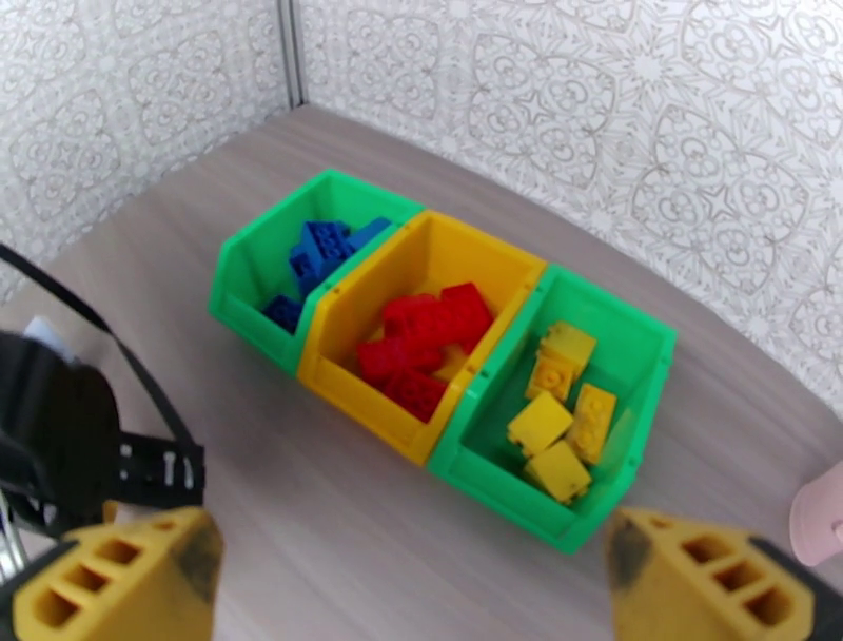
If the blue brick located at [282, 310] rolls and bumps the yellow brick located at [543, 422], does the yellow brick located at [543, 422] get pushed right or left as the camera sees it?
1) left 2) right
2) right
If fog creeps into the image from the top edge, which of the blue brick located at [282, 310] or the yellow brick located at [543, 422] is swallowed first?
1) the blue brick 2) the yellow brick
1) the blue brick
If the photo is rotated 180 degrees, on which side of the blue brick located at [282, 310] does the yellow brick located at [543, 422] appear, right or left?
1) right 2) left
2) left
If the photo is trimmed a little at a time from the top, which of the blue brick located at [282, 310] or the yellow brick located at [543, 422] gets cut off first?
1) the yellow brick 2) the blue brick
2) the blue brick
